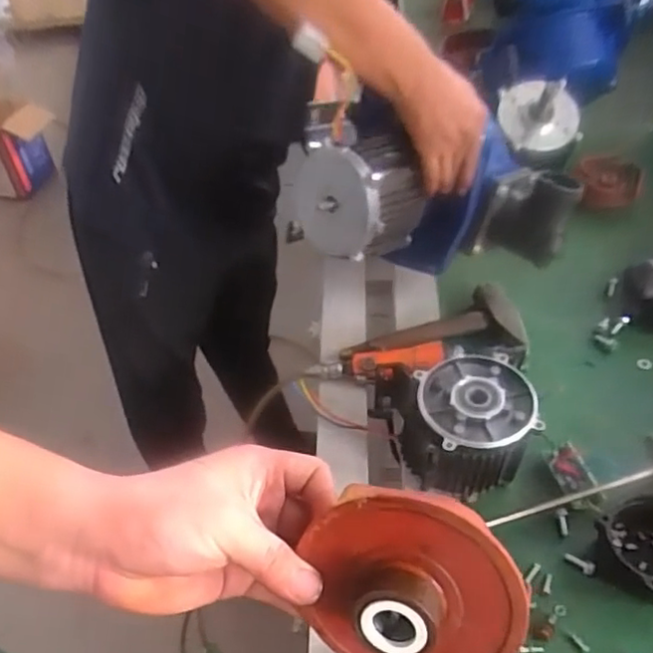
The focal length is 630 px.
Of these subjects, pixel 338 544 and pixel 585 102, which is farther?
pixel 585 102

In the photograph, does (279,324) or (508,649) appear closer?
(508,649)

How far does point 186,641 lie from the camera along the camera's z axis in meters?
1.274

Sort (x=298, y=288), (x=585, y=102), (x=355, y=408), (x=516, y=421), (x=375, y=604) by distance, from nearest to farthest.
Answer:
(x=375, y=604), (x=516, y=421), (x=355, y=408), (x=585, y=102), (x=298, y=288)

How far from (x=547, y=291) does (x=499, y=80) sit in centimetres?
41.3

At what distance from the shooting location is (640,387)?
2.654ft

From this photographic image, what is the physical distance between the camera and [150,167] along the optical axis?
2.884 ft

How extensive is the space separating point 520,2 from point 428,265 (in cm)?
54.2

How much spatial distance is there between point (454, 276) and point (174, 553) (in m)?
0.759

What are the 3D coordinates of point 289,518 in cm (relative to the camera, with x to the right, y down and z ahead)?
(-2.2, 11.1, 35.1)

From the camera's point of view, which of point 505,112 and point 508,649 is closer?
point 508,649

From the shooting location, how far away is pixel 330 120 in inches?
30.56

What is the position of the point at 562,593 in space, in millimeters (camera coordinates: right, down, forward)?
(240, 273, 612)

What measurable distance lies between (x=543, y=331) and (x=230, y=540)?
0.672 meters

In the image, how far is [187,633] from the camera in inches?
50.47

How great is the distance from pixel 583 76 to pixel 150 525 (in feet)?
3.418

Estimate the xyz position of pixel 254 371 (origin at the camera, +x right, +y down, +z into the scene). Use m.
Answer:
(-0.131, 0.089, 1.146)

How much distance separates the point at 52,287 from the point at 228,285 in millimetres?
1507

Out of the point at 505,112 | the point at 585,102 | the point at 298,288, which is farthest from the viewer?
the point at 298,288

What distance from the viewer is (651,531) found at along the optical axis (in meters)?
0.623

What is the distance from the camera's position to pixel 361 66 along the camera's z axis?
28.00 inches

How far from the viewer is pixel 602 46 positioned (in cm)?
105.9

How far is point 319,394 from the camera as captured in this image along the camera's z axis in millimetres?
809
